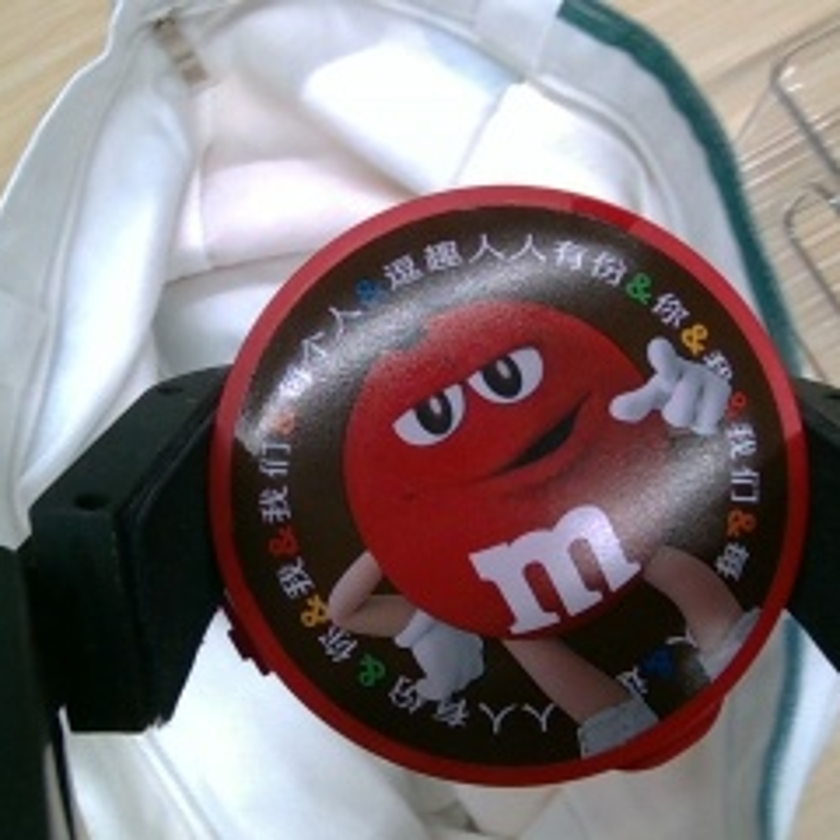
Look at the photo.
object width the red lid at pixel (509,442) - 2 in.
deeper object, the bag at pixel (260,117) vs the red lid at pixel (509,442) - The bag.
